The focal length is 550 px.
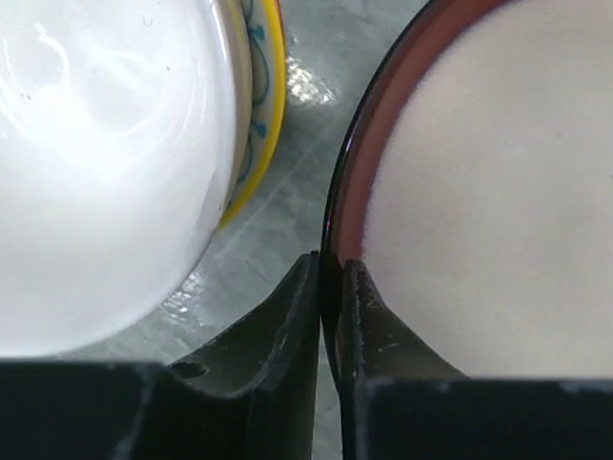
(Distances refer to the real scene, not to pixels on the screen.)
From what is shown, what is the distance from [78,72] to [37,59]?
1.1cm

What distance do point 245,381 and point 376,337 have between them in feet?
0.087

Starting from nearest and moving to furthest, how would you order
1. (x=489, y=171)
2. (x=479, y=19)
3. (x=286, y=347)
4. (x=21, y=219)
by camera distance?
(x=286, y=347) → (x=21, y=219) → (x=479, y=19) → (x=489, y=171)

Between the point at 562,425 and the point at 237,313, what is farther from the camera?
the point at 237,313

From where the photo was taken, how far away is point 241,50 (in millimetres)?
101

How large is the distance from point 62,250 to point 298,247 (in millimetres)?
98

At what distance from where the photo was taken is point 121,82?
0.496 ft

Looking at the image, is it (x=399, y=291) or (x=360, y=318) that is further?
(x=399, y=291)

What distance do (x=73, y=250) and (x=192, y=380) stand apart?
88 millimetres

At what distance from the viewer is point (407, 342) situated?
0.290ft

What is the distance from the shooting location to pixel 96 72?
0.152 meters

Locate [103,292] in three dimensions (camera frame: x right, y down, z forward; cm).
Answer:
(-4.5, 1.4, 12.7)

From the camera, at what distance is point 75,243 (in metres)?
0.148

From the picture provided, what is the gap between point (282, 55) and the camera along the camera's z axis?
12.3 cm

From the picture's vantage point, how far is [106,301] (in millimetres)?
123

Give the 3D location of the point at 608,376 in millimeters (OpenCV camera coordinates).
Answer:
(124, 60, 219)

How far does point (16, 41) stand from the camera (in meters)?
0.150

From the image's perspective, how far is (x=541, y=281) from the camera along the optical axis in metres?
0.211

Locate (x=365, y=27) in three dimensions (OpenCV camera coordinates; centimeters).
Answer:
(2.3, -7.9, 21.1)

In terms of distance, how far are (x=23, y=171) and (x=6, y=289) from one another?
0.122 feet

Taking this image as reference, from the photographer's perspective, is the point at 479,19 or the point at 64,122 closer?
the point at 64,122

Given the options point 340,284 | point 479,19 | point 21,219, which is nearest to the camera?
point 340,284
